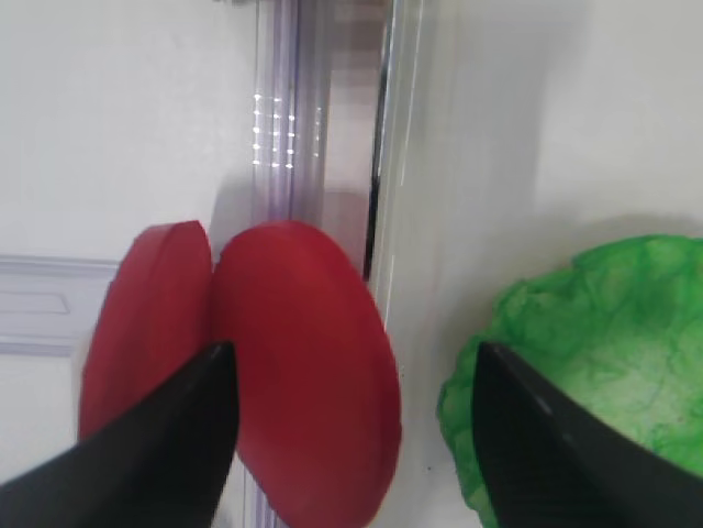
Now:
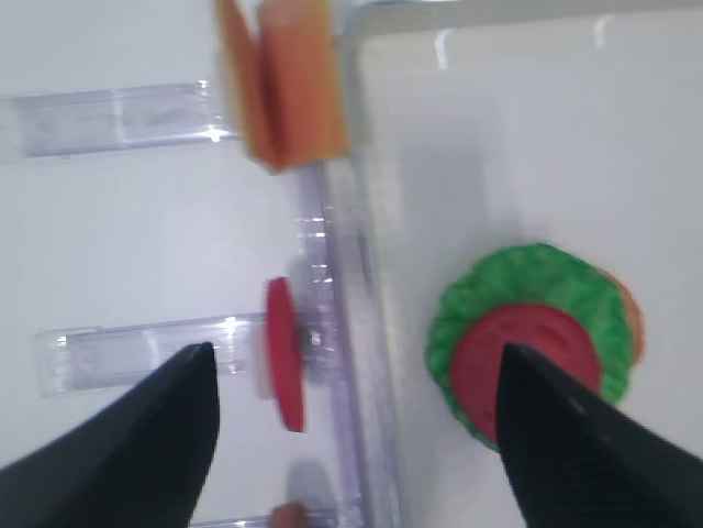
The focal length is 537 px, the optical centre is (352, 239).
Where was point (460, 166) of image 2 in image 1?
[589, 52]
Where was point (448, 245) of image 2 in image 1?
[525, 202]
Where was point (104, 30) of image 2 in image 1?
out of view
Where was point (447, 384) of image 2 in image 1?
[472, 449]
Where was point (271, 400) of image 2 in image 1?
hidden
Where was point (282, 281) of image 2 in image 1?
[190, 226]
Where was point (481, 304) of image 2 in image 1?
[569, 326]
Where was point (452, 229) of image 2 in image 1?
[539, 172]
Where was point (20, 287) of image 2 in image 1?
out of view
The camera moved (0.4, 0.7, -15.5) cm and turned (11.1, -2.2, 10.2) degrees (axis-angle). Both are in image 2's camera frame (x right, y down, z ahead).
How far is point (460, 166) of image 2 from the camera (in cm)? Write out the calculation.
In image 1: (589, 52)
Lens distortion: small
Without the rotation = (589, 52) rotated by (-11.1, 2.2, -10.2) degrees = (574, 121)
Parallax in x = 574 − 460 = 114 px
Pixels from centre = 574 − 352 = 222 px
Depth = (focal length × move right − pixels from centre × move ahead) / parallax = (537 × 0.4 − 222 × (-15.5)) / 114 = (214.8 − (-3441)) / 114 = 3655.8 / 114 = 32.1 cm
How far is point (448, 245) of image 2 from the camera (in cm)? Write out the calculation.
In image 1: (525, 202)
Lens distortion: small
Without the rotation = (525, 202) rotated by (-11.1, 2.2, -10.2) degrees = (548, 274)
Parallax in x = 548 − 448 = 100 px
Pixels from centre = 548 − 352 = 196 px
Depth = (focal length × move right − pixels from centre × move ahead) / parallax = (537 × 0.4 − 196 × (-15.5)) / 100 = (214.8 − (-3038)) / 100 = 3252.8 / 100 = 32.5 cm
